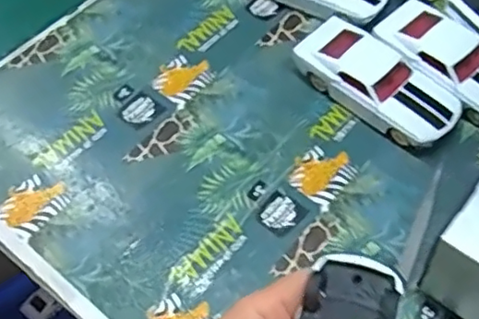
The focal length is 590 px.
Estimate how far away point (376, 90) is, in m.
0.424
